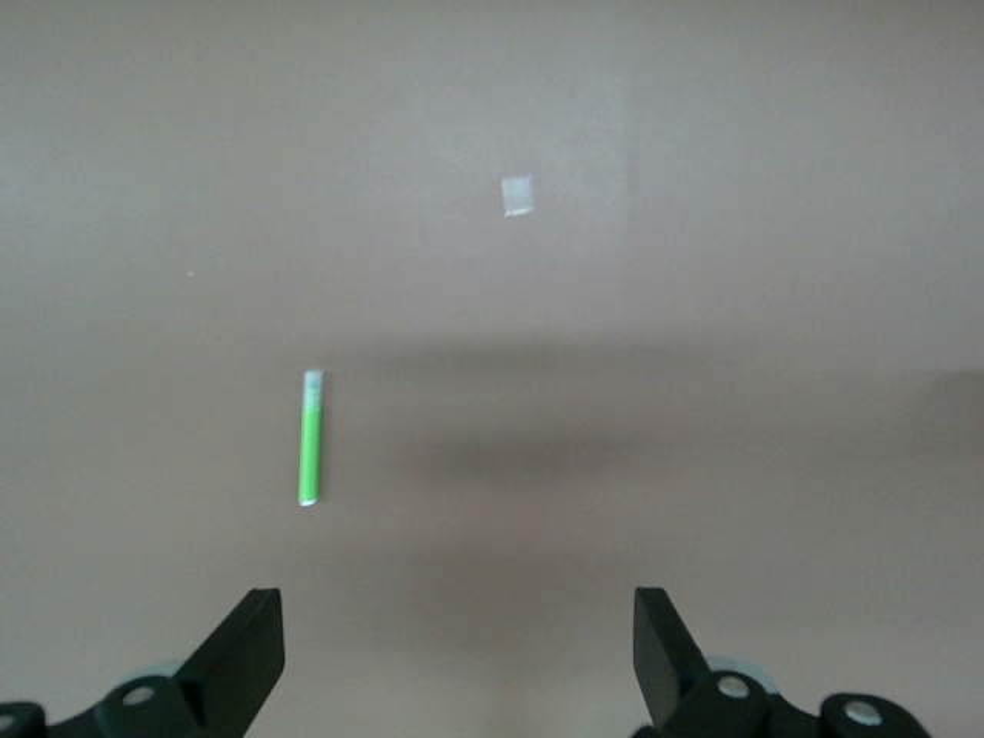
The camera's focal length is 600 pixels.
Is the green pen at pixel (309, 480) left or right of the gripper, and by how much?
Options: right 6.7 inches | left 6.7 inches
left 6.7 inches

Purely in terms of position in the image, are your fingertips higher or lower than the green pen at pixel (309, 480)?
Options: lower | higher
lower

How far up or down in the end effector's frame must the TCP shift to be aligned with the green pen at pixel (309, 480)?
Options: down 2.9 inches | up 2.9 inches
down 2.9 inches

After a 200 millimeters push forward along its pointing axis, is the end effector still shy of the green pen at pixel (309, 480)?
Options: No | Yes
Yes

